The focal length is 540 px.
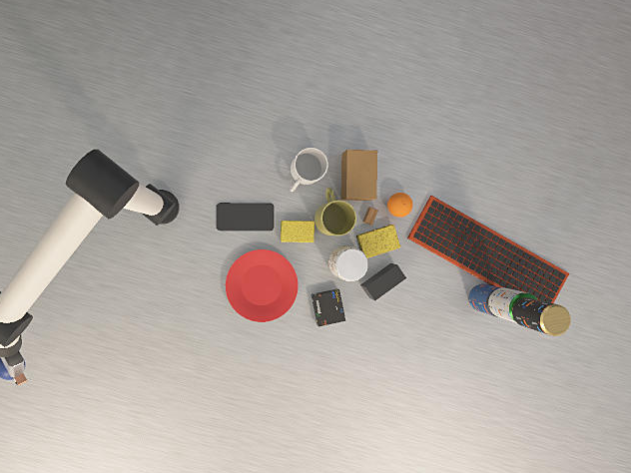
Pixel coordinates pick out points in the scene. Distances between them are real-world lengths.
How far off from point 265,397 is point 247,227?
454 millimetres

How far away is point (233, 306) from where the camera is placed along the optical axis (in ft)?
4.551

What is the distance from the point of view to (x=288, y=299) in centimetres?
141.5

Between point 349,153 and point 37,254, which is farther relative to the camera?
point 349,153

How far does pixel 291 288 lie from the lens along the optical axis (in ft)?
4.647

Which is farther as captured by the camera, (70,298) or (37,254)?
(70,298)

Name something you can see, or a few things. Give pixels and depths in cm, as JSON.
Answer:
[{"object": "mug", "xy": [334, 217], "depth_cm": 144.2}, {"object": "box", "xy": [327, 307], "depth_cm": 141.8}, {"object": "plate", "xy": [262, 285], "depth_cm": 141.6}, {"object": "can", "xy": [541, 316], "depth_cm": 116.8}]

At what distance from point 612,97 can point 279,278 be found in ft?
3.381

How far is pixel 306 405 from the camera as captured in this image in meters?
1.442

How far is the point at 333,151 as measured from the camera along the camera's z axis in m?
1.443

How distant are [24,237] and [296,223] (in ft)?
2.289

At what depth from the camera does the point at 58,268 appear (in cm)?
80.5

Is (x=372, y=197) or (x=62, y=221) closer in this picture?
(x=62, y=221)

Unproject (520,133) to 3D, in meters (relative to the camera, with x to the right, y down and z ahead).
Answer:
(0.548, -0.278, 1.518)

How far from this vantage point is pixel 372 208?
4.705 ft

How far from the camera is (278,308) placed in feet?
4.637

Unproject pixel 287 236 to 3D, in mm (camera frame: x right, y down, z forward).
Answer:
(-75, 1, 1401)

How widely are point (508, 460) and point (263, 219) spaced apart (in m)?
0.937
